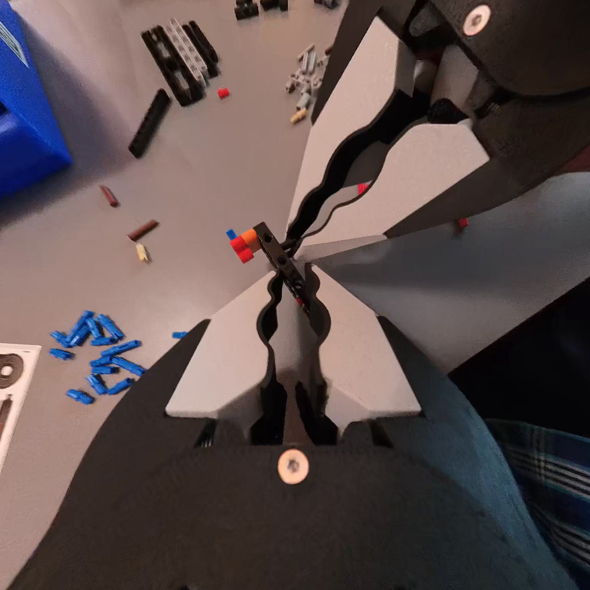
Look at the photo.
- So how far away from us is the point at (265,336) in this picture?
- 0.102 m
- Which has the larger distance to the camera, the black beam at pixel (281,258) or the lone red bush at pixel (223,93)?
- The lone red bush
- Estimate the camera's range to the point at (247,185).
- 0.204 m
- Can you measure the black beam at pixel (281,258) to the point at (257,175)?
- 0.103 m
- Straight-line distance, the point at (247,185) to the lone red bush at pixel (223,93)?
- 0.100 m
- What distance is the point at (33,271) from the camera at?
- 0.195 m
